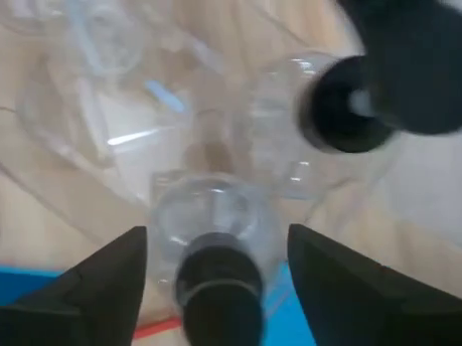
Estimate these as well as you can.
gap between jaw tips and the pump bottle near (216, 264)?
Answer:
15 mm.
